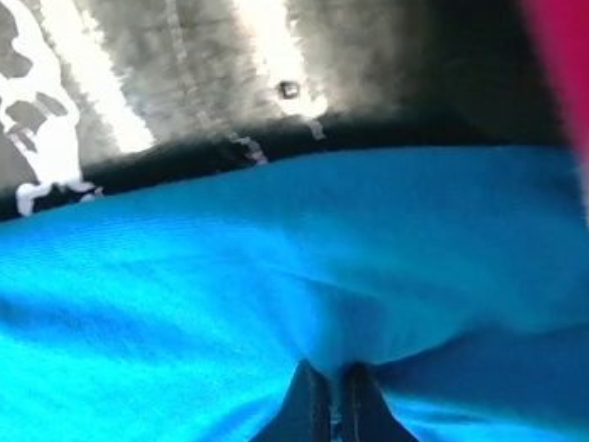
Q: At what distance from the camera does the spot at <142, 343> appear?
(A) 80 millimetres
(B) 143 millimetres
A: B
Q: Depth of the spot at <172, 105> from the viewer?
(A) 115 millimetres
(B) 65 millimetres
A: A
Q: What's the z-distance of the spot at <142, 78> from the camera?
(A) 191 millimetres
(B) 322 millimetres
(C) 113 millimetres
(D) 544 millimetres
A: C
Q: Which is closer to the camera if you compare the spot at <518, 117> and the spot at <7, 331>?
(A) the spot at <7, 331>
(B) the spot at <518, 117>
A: B
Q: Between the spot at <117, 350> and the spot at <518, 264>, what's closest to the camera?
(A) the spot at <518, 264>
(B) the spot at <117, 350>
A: A
